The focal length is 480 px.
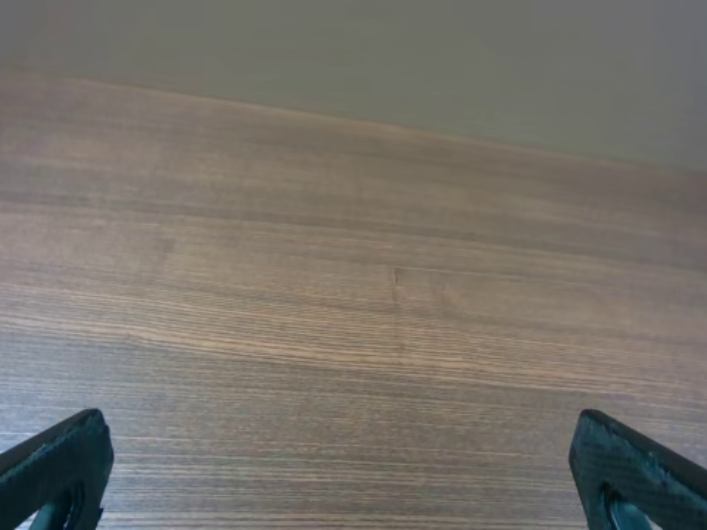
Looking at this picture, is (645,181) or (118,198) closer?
(118,198)

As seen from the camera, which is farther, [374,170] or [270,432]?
[374,170]

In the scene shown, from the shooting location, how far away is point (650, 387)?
1.024 feet

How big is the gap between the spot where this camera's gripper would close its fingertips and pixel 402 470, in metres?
0.16

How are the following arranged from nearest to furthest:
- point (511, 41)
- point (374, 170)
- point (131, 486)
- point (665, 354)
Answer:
point (131, 486) → point (665, 354) → point (374, 170) → point (511, 41)

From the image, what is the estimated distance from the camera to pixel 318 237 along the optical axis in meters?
0.38

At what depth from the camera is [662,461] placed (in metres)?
0.07

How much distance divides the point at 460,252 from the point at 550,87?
29.5cm

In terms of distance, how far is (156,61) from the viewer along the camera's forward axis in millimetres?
531

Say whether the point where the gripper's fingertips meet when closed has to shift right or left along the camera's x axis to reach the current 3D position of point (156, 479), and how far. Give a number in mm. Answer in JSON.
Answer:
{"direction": "left", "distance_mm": 86}

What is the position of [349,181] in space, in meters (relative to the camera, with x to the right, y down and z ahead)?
(-0.004, -0.079, 0.456)

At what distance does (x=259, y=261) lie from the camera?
0.34m

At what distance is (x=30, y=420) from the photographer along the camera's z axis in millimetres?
222

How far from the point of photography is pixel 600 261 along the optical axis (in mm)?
422

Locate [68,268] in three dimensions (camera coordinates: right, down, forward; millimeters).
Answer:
(-184, 2, 304)

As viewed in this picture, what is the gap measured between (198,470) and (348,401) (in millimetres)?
85

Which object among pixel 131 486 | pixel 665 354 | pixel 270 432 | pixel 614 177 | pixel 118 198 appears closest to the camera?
pixel 131 486

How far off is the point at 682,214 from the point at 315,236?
421mm

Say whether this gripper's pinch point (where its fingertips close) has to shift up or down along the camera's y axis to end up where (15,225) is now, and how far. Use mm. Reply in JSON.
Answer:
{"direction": "up", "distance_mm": 61}

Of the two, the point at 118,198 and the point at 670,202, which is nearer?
the point at 118,198

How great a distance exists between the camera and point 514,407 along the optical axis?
0.28 meters

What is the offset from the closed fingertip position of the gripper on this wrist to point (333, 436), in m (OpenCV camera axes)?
(-0.008, 0.054, 0.150)

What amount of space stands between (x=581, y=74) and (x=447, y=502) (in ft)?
1.68

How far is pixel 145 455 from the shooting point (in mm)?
220

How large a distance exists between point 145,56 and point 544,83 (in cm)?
45.7

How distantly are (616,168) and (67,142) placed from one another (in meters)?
0.61

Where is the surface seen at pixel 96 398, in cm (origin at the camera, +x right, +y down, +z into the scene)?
(-13.0, 6.7, 23.7)
